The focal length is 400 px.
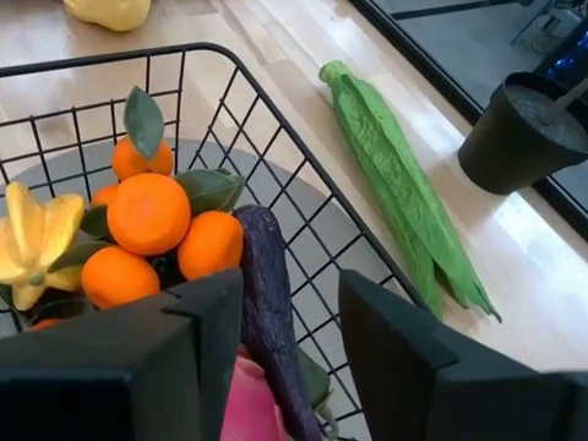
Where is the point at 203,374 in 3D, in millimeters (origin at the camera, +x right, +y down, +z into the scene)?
(-16, 27, 68)

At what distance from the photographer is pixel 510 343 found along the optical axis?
389 millimetres

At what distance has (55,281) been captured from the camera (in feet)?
0.662

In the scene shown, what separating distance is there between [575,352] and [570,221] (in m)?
0.184

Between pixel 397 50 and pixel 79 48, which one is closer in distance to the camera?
pixel 79 48

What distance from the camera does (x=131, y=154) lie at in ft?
0.839

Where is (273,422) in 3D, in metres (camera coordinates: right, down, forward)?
(-0.011, 0.103, 0.202)

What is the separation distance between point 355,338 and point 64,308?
0.686 ft

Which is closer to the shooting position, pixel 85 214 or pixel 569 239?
pixel 85 214

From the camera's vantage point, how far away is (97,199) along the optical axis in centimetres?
26.7

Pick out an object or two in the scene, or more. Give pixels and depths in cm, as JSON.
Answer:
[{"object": "yellow fruit", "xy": [17, 250], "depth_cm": 19.6}, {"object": "purple eggplant", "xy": [261, 276], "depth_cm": 22.9}]

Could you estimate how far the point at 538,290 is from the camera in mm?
441

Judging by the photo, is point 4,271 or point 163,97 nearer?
point 4,271

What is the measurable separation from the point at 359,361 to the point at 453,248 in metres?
0.286

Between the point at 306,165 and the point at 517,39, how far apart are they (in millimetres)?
3761

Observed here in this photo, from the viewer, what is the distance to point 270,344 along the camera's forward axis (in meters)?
0.223

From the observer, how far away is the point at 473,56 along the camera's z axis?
300.0 cm

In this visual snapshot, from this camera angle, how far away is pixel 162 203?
18.8cm
